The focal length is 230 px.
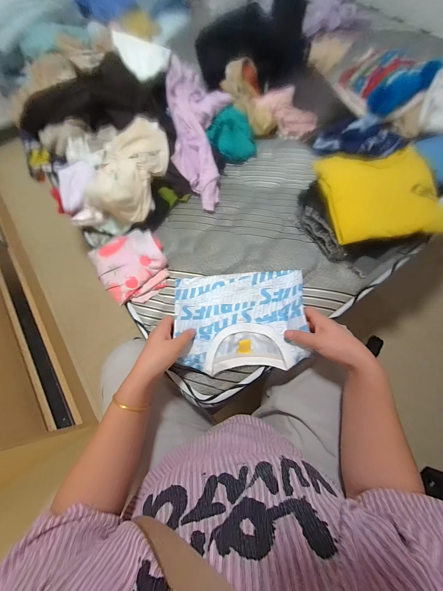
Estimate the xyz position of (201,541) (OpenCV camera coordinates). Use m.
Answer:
(-0.019, 0.229, 0.218)

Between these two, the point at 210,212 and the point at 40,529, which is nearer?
the point at 40,529

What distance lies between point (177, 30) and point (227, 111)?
27.01 inches

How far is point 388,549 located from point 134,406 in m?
0.338

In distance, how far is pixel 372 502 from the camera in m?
0.309

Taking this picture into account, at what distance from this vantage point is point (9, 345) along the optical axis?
2.844 ft

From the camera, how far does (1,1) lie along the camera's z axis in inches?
30.43

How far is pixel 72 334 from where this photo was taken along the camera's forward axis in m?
1.060

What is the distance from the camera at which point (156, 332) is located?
0.430 metres

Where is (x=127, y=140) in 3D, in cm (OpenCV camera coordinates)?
(-23.8, -39.4, 59.4)

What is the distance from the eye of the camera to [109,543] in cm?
23.1

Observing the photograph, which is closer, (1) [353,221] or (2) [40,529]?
(2) [40,529]

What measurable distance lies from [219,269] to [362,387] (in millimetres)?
357

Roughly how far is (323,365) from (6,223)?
1739 millimetres

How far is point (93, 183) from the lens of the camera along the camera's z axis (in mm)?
554

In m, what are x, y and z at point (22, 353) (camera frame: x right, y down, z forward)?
(-0.754, 0.219, 0.887)

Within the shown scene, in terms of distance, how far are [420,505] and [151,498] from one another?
0.339 meters

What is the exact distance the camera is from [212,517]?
241mm

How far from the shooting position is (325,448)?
17.52 inches

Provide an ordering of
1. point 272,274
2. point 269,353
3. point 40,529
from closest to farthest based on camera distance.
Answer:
point 40,529
point 269,353
point 272,274

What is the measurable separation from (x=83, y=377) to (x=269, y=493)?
991mm

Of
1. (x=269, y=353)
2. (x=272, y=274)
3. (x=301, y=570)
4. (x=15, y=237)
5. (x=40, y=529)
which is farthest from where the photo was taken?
(x=15, y=237)
